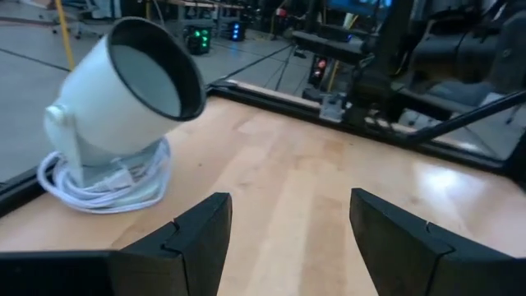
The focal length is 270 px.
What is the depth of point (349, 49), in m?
1.013
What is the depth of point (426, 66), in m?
0.313
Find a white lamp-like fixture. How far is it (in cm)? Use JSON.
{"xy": [132, 93], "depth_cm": 21.5}
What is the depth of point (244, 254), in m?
0.281
